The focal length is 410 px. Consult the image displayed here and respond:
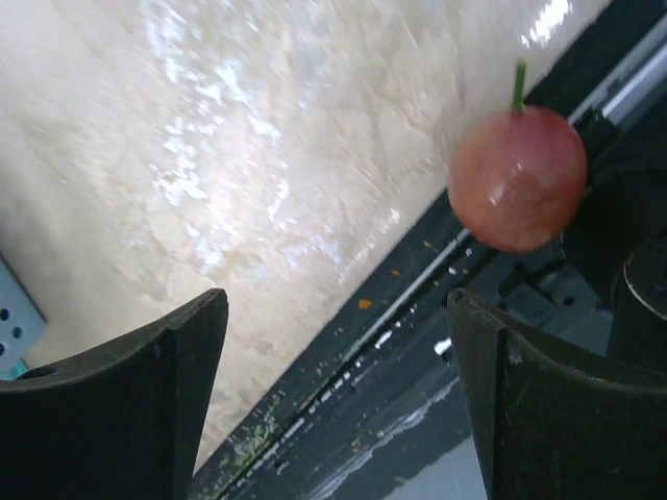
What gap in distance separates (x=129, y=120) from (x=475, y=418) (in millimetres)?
211

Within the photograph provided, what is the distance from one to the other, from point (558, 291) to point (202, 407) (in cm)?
20.7

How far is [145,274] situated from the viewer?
0.26m

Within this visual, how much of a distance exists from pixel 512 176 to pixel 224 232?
6.25 inches

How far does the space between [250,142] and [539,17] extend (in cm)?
14.7

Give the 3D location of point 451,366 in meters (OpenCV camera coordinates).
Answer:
(0.076, 0.076, 0.279)

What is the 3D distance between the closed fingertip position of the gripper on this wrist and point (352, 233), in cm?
9.3

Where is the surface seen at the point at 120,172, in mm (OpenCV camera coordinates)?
(-122, -46, 225)

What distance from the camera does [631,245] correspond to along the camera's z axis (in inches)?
6.42

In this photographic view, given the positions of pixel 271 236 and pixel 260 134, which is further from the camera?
pixel 271 236

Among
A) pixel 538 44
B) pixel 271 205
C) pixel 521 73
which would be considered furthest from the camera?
pixel 271 205

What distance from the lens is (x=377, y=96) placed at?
0.20 meters

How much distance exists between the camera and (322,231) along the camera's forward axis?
238 mm

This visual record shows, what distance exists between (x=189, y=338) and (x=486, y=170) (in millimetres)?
132

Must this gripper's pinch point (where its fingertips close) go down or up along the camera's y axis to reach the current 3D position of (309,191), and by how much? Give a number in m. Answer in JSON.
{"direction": "up", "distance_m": 0.051}

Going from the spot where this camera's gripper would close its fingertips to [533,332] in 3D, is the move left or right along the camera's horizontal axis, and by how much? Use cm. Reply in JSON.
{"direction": "right", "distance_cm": 4.9}

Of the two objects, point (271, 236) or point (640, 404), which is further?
point (271, 236)

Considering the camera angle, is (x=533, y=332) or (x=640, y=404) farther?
(x=533, y=332)

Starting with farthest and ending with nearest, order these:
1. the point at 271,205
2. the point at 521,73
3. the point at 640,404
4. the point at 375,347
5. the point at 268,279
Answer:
the point at 375,347 → the point at 268,279 → the point at 271,205 → the point at 521,73 → the point at 640,404

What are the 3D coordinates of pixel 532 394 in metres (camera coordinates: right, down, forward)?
(0.041, 0.029, 0.086)

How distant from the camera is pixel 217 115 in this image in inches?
8.15

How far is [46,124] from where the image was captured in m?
0.21

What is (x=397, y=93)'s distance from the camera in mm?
198

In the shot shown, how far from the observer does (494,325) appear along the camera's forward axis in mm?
107

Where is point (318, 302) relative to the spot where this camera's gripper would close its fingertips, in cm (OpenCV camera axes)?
(-1.3, 1.5, 11.5)

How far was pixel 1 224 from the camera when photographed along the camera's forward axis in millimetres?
246

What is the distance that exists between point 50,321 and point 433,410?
0.28 metres
